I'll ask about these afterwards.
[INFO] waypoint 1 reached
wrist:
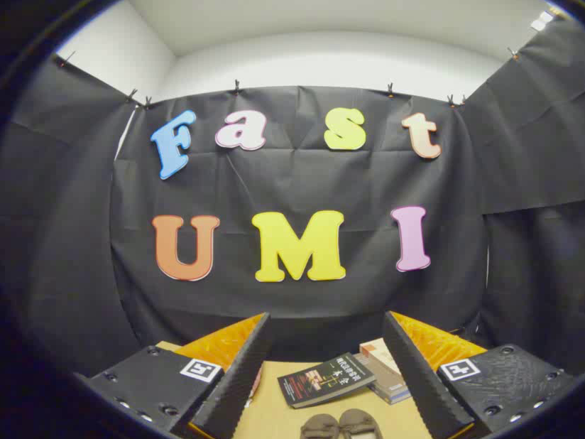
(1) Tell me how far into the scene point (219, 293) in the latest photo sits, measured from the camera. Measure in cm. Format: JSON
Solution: {"answer_cm": 86.9}
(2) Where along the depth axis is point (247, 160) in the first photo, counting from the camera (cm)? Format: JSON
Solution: {"answer_cm": 96.5}
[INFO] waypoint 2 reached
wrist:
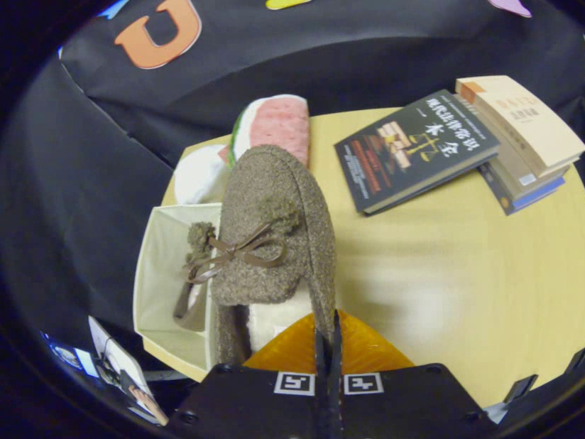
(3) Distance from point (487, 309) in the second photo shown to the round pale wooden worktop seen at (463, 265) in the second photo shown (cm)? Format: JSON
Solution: {"answer_cm": 10.5}
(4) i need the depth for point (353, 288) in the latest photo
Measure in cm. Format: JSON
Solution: {"answer_cm": 34.3}
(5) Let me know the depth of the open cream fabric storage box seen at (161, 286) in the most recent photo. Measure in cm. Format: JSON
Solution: {"answer_cm": 37.0}
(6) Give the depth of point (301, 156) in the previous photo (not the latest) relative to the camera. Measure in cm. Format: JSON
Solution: {"answer_cm": 96.5}
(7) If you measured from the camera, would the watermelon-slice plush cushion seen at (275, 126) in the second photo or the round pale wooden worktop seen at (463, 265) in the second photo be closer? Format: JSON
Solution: {"answer": "round pale wooden worktop"}
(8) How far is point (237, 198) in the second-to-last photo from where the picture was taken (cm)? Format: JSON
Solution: {"answer_cm": 94.9}
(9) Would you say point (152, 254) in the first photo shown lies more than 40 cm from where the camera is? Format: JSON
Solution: {"answer": true}
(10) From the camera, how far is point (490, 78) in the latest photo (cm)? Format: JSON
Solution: {"answer_cm": 24.8}
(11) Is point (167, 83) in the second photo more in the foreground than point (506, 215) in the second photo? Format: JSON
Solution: {"answer": false}
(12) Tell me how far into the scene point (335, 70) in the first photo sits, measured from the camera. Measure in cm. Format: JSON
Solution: {"answer_cm": 104.6}
